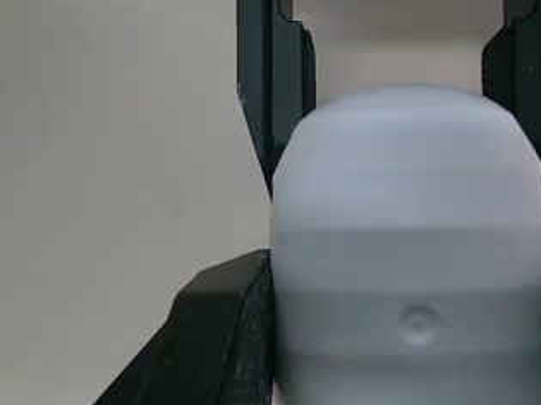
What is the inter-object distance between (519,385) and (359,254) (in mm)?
27

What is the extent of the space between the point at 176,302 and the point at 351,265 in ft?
0.08

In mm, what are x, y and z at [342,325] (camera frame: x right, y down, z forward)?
(9, 16, 86)

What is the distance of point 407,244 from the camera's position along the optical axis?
0.277ft

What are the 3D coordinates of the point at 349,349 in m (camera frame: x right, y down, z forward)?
(0.010, 0.019, 0.086)

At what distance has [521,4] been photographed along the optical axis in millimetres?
139

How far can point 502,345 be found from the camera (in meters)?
0.08

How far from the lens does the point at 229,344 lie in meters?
0.07

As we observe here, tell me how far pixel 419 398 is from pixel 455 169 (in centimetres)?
3.0

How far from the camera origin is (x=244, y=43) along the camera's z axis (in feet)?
0.48

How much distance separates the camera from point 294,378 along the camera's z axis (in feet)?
0.29

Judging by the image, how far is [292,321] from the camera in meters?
0.09

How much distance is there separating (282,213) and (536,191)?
3.5 cm

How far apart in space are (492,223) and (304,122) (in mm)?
31

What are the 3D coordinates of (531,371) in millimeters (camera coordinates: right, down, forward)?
(34, 22, 84)

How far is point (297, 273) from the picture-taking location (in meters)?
0.09

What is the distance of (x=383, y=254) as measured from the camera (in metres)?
0.09
